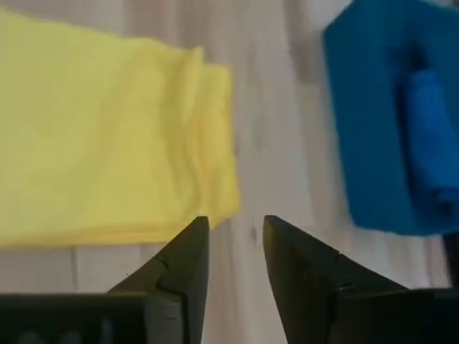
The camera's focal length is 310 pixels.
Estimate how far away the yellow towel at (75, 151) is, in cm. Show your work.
Physical size ≈ 15.9 cm
Edges: (69, 26), (81, 244)
Apparent size = √((81 − 69)² + (244 − 26)²) = 218 px
Distance from the camera = focal length × physical size / apparent size = 310 × 15.9 / 218 = 22.6 cm
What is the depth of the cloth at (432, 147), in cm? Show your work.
Physical size ≈ 16.3 cm
Edges: (409, 77), (451, 203)
Apparent size = √((451 − 409)² + (203 − 77)²) = 133 px
Distance from the camera = focal length × physical size / apparent size = 310 × 16.3 / 133 = 38.0 cm
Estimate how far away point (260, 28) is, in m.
0.314
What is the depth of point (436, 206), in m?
0.374
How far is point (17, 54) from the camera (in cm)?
20.8
